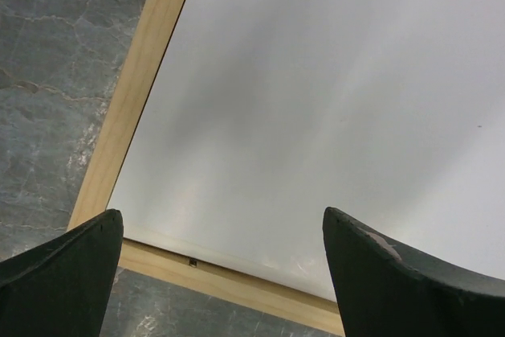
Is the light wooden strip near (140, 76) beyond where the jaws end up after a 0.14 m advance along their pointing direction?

No.

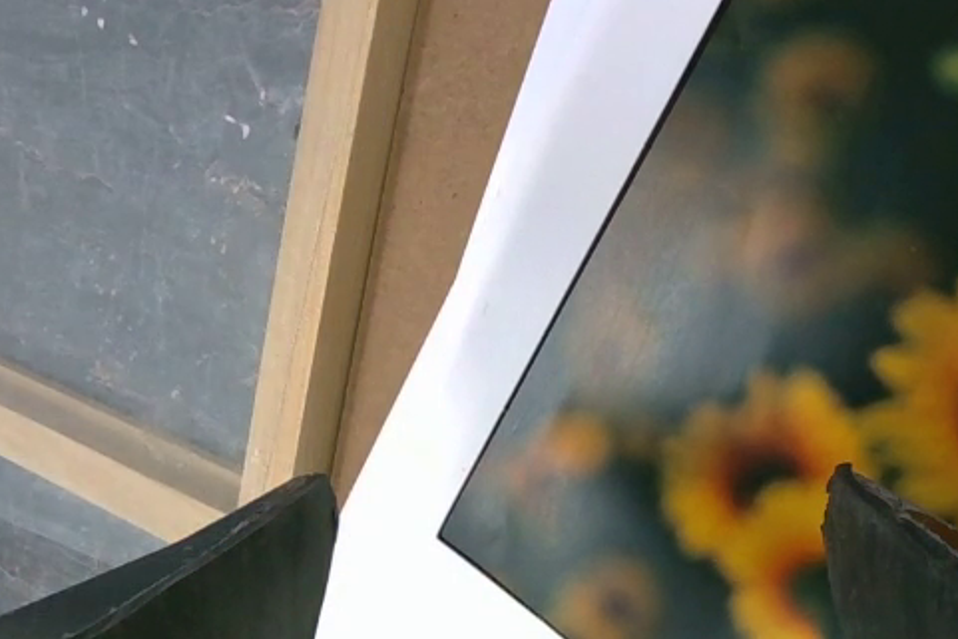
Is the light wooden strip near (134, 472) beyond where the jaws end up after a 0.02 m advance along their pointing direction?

Yes.

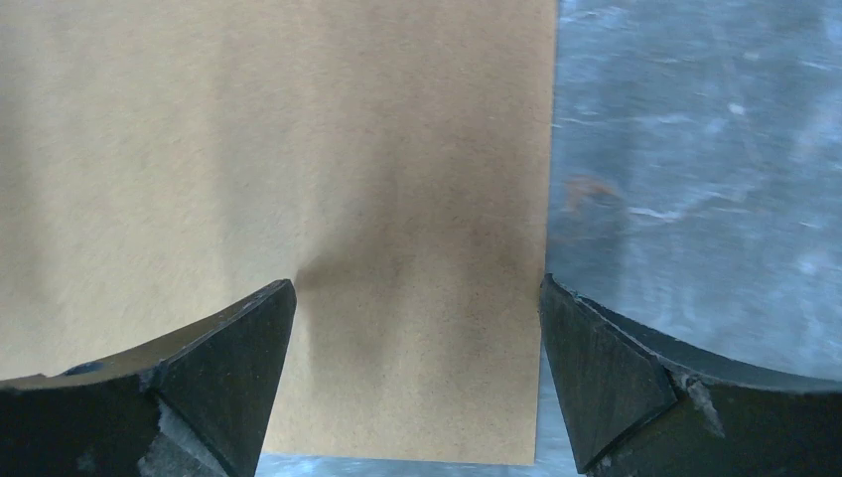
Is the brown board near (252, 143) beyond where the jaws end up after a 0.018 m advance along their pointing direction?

Yes.

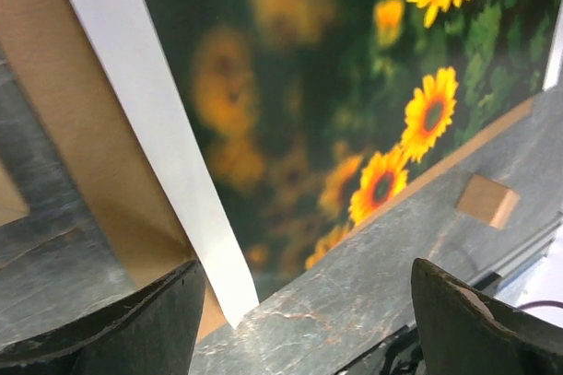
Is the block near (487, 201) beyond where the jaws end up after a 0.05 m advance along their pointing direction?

Yes.

